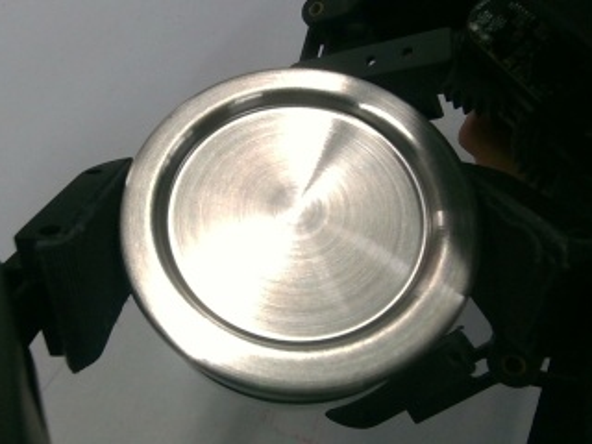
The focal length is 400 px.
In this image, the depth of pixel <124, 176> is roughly 89 mm.
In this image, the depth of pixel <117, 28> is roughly 266 mm.
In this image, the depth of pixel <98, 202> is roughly 78 mm.
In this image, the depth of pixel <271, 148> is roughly 88 mm.
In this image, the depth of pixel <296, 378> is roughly 70 mm.
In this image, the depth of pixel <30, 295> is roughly 68 mm.
